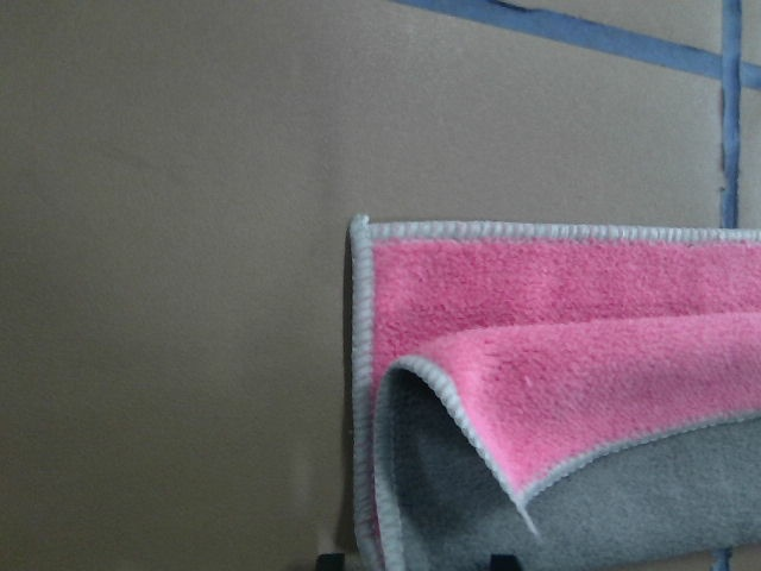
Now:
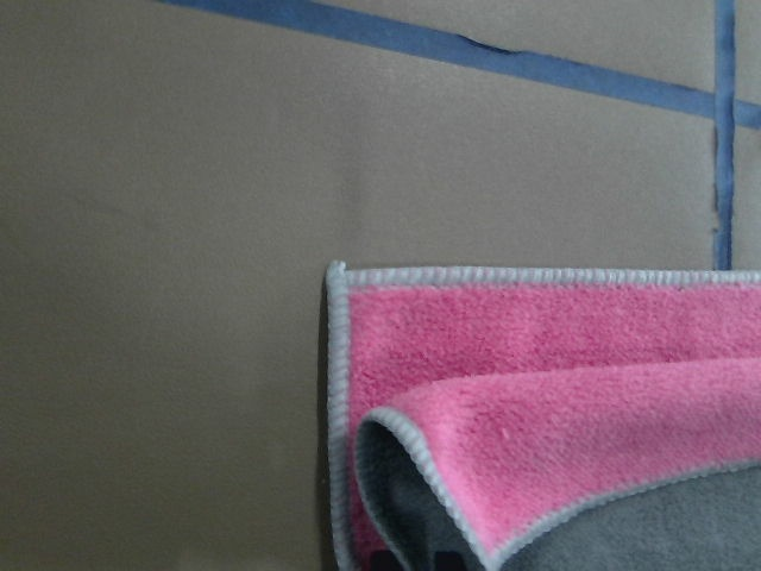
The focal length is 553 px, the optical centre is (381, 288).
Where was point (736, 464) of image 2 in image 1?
[743, 414]
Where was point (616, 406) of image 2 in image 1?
[633, 354]
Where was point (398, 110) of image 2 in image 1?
[418, 65]
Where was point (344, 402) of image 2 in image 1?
[368, 353]
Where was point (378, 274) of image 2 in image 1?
[401, 227]
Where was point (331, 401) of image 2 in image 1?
[355, 351]
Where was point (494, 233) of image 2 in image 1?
[511, 189]
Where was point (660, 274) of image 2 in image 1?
[671, 231]
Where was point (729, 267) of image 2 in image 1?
[735, 225]
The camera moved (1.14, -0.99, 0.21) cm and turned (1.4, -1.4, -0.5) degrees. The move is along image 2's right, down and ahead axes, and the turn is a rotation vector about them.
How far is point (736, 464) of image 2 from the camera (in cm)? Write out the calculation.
In image 1: (743, 414)
Lens distortion: small
With the camera's turn undone = (743, 414) rotated by (-1.4, 1.4, 0.5) degrees = (764, 434)
Shift in y = 434 - 464 = -30 px
Pixels from centre = 434 - 288 = 146 px
Depth = (focal length · move down - pixels from centre · move ahead) / shift = (553 · (-0.99) - 146 · 0.21) / (-30) = (-547.47 - 30.66) / (-30) = -578.13 / (-30) = 19.3 cm
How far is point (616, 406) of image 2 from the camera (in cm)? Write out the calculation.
In image 1: (633, 354)
Lens distortion: small
With the camera's turn undone = (633, 354) rotated by (-1.4, 1.4, 0.5) degrees = (650, 371)
Shift in y = 371 - 406 = -35 px
Pixels from centre = 371 - 288 = 83 px
Depth = (focal length · move down - pixels from centre · move ahead) / shift = (553 · (-0.99) - 83 · 0.21) / (-35) = (-547.47 - 17.43) / (-35) = -564.9 / (-35) = 16.1 cm
